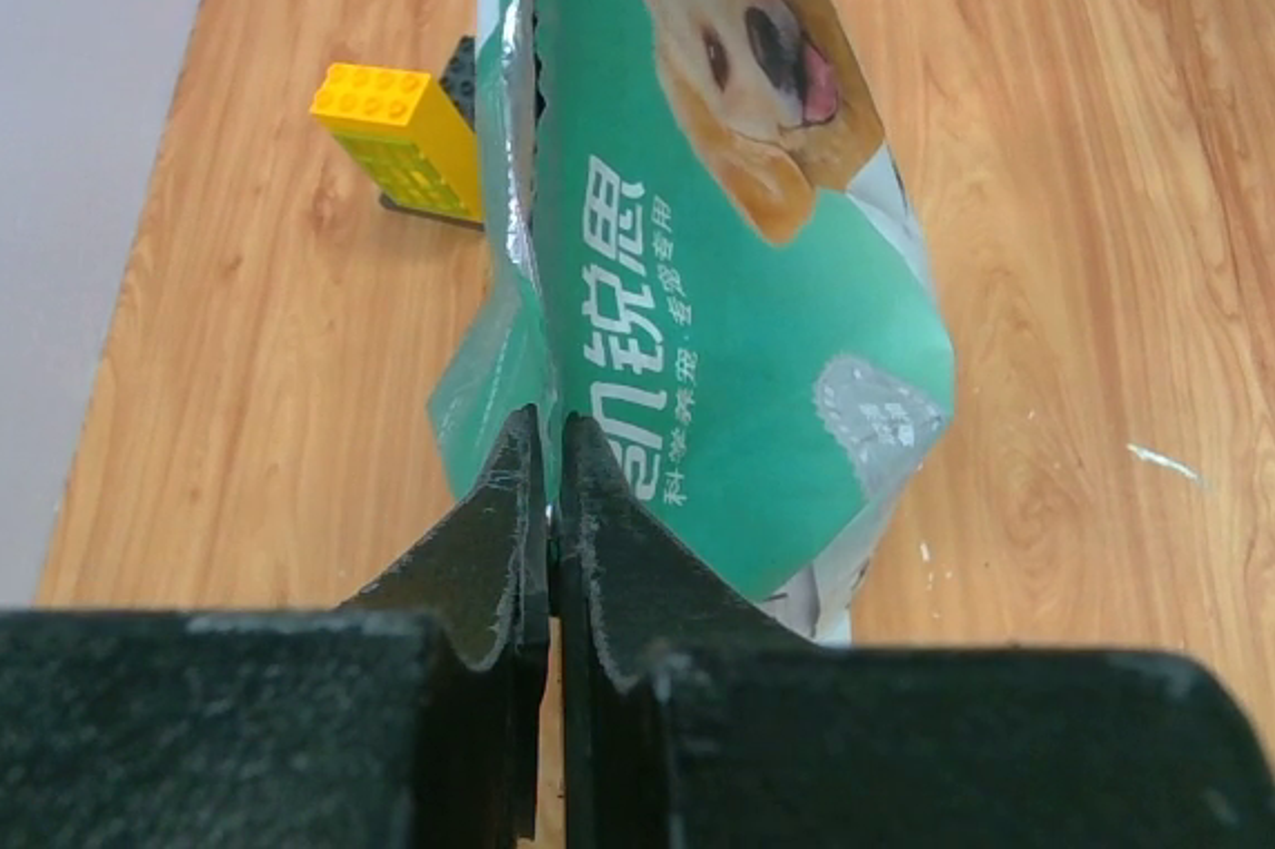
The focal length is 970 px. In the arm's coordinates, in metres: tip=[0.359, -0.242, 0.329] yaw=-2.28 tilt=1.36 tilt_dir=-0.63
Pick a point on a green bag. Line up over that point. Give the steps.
Green bag: at (709, 313)
Going straight down, the gripper lands at: (822, 668)
Offset right in the image ≈ 0.016 m (measured parallel to the ground, though from here the point appears left of the landing spot)
Offset up in the image ≈ 0.039 m
Image right, in the arm's axes = (cos(yaw), sin(yaw)) = (cos(-2.28), sin(-2.28)) = (-0.651, -0.759)
Image up, in the arm's axes = (-sin(yaw), cos(yaw)) = (0.759, -0.651)
Move = offset right × image right + offset up × image up = 0.016 × (-0.651, -0.759) + 0.039 × (0.759, -0.651) = (0.019, -0.038) m
New position = tip + move = (0.359, -0.242) + (0.019, -0.038) = (0.378, -0.280) m
Distance to move = √(0.019² + (-0.038)²) = 0.042 m
Lined up before the move (within 0.02 m)? 0.042 ≥ 0.02, so no
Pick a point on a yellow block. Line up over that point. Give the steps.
Yellow block: at (386, 112)
Going straight down, the gripper lands at: (822, 668)
Offset right in the image ≈ -0.170 m
Offset up in the image ≈ 0.256 m
Image right, in the arm's axes = (cos(yaw), sin(yaw)) = (cos(-2.28), sin(-2.28)) = (-0.651, -0.759)
Image up, in the arm's axes = (-sin(yaw), cos(yaw)) = (0.759, -0.651)
Move = offset right × image right + offset up × image up = -0.170 × (-0.651, -0.759) + 0.256 × (0.759, -0.651) = (0.305, -0.038) m
New position = tip + move = (0.359, -0.242) + (0.305, -0.038) = (0.664, -0.280) m
Distance to move = √(0.305² + (-0.038)²) = 0.307 m
Lined up before the move (within 0.02 m)? 0.307 ≥ 0.02, so no
